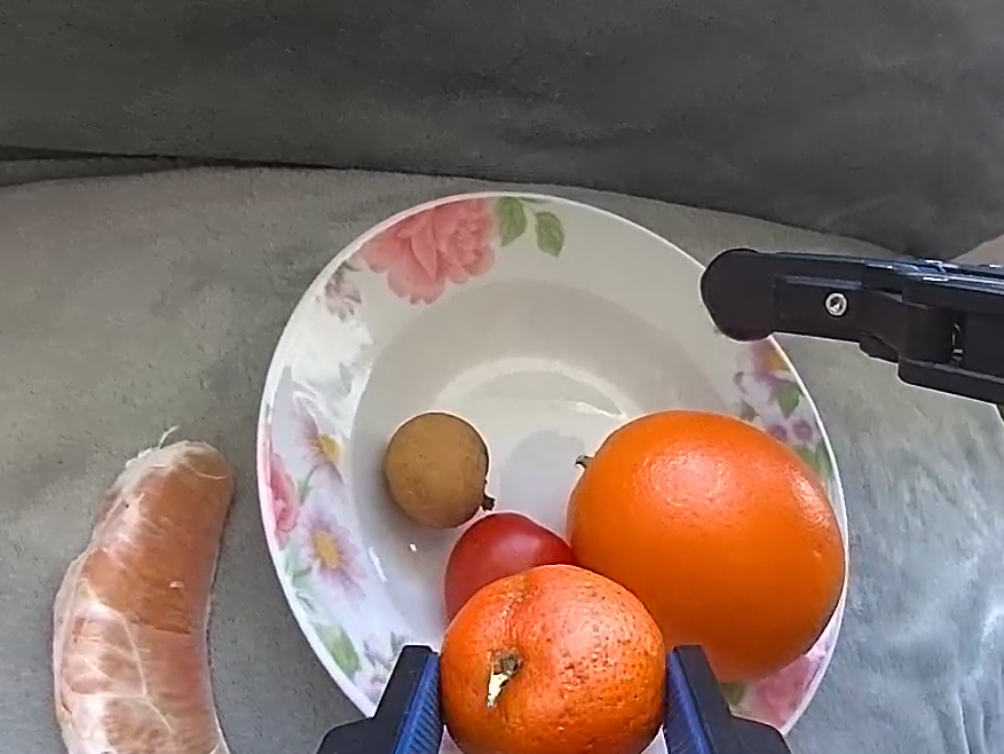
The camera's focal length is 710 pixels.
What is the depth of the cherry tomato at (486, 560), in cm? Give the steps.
True span: about 2.9 cm
Edge pixels: (443, 582), (548, 530)
Apparent span = sqrt((548 - 443)^2 + (582 - 530)^2) = 117 px
Depth = focal length * true span / apparent span = 710 * 2.9 / 117 = 17.6 cm
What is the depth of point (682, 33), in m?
0.202
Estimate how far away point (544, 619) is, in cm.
11.3
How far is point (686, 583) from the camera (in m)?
0.160
